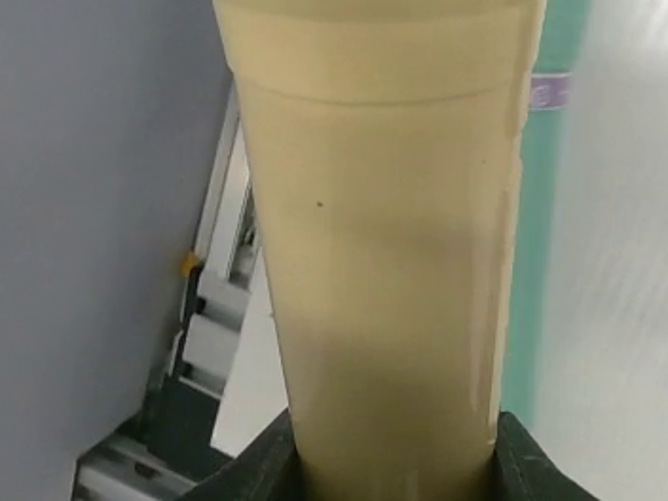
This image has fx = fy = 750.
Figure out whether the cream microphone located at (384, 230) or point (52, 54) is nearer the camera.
cream microphone located at (384, 230)

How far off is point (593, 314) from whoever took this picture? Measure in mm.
227

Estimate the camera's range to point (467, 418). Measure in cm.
10.8

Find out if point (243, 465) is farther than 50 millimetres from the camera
yep

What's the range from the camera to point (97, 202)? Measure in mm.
249

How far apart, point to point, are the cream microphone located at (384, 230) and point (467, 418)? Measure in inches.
1.4

